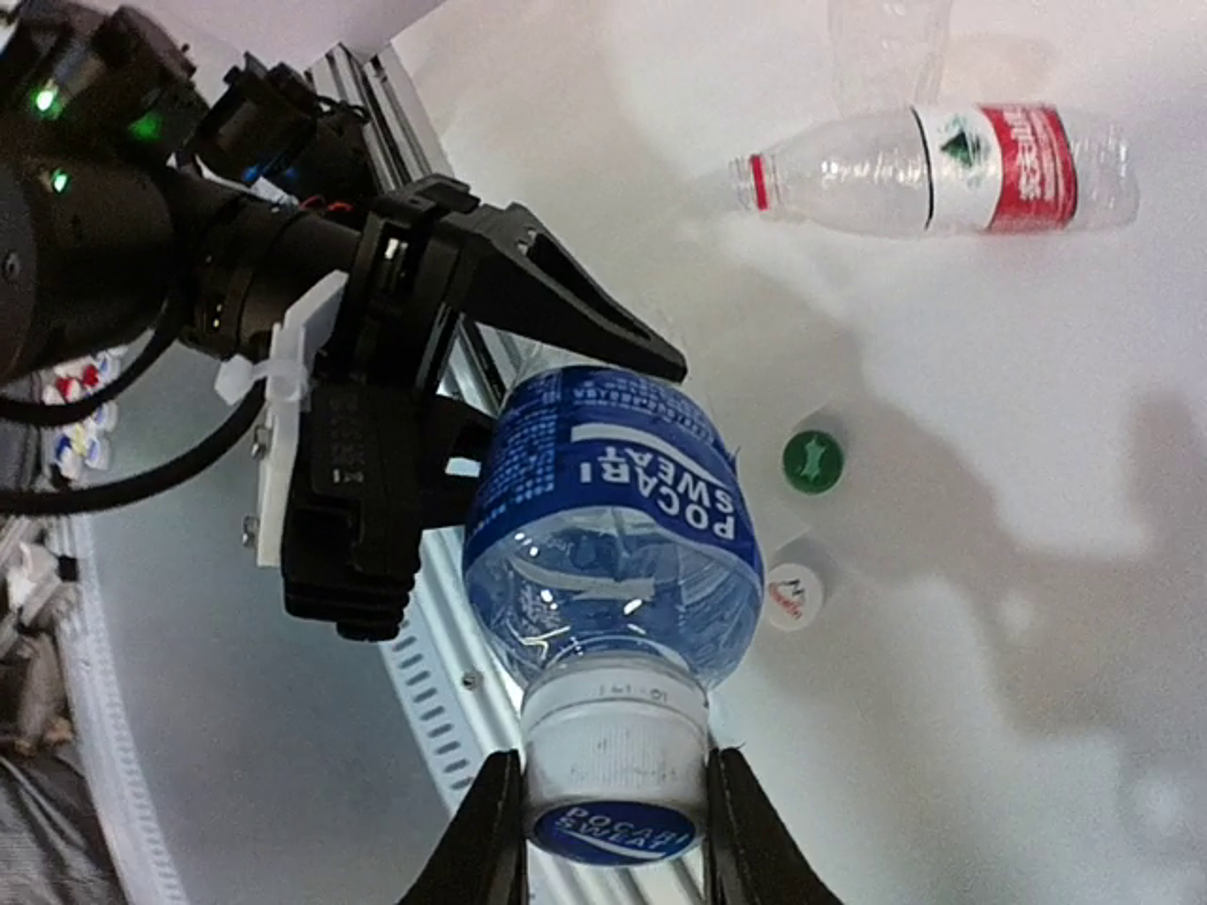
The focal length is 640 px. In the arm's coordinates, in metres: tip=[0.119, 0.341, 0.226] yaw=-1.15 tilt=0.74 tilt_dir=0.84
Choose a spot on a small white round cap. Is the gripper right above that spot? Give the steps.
Small white round cap: pixel (613, 724)
Going straight down, the gripper lands at: (614, 781)
Error right in the image ~ 0.004 m
Error up in the image ~ 0.011 m
Image right, in the arm's axes = (cos(yaw), sin(yaw)) = (cos(-1.15), sin(-1.15)) = (0.408, -0.913)
Image up, in the arm's axes = (-sin(yaw), cos(yaw)) = (0.913, 0.408)
Move = error right * image right + error up * image up = 0.004 * (0.408, -0.913) + 0.011 * (0.913, 0.408) = (0.012, 0.001) m
Target = tip + move = (0.119, 0.341) + (0.012, 0.001) = (0.131, 0.342) m
Distance to move = sqrt(0.012**2 + 0.001**2) = 0.012 m
Lined up (within 0.02 m)? 0.012 < 0.02, so yes
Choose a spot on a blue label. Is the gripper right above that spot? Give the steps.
Blue label: pixel (606, 834)
Going straight down, the gripper lands at: (614, 781)
Error right in the image ~ 0.002 m
Error up in the image ~ -0.006 m
Image right, in the arm's axes = (cos(yaw), sin(yaw)) = (cos(-1.15), sin(-1.15)) = (0.408, -0.913)
Image up, in the arm's axes = (-sin(yaw), cos(yaw)) = (0.913, 0.408)
Move = error right * image right + error up * image up = 0.002 * (0.408, -0.913) + (-0.006) * (0.913, 0.408) = (-0.005, -0.004) m
Target = tip + move = (0.119, 0.341) + (-0.005, -0.004) = (0.114, 0.337) m
Distance to move = sqrt((-0.005)**2 + (-0.004)**2) = 0.006 m
Lined up (within 0.02 m)? 0.006 < 0.02, so yes
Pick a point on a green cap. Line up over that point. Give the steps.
Green cap: pixel (815, 460)
Going straight down, the gripper lands at: (614, 781)
Error right in the image ~ 0.028 m
Error up in the image ~ 0.093 m
Image right, in the arm's axes = (cos(yaw), sin(yaw)) = (cos(-1.15), sin(-1.15)) = (0.408, -0.913)
Image up, in the arm's axes = (-sin(yaw), cos(yaw)) = (0.913, 0.408)
Move = error right * image right + error up * image up = 0.028 * (0.408, -0.913) + 0.093 * (0.913, 0.408) = (0.096, 0.012) m
Target = tip + move = (0.119, 0.341) + (0.096, 0.012) = (0.215, 0.353) m
Distance to move = sqrt(0.096**2 + 0.012**2) = 0.097 m
Lined up to begin with (within 0.02 m)? 0.097 >= 0.02, so no
